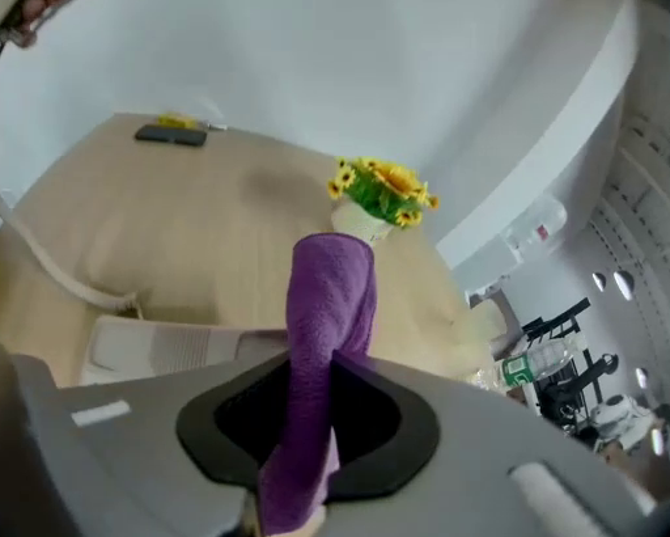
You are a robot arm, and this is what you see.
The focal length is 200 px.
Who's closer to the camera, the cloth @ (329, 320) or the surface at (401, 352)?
cloth @ (329, 320)
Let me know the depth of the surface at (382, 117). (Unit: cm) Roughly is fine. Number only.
59
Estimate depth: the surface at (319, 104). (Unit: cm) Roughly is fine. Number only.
50
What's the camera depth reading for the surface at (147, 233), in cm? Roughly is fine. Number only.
20
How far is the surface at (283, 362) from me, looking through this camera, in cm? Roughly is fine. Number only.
9
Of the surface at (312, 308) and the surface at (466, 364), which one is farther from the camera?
surface at (466, 364)
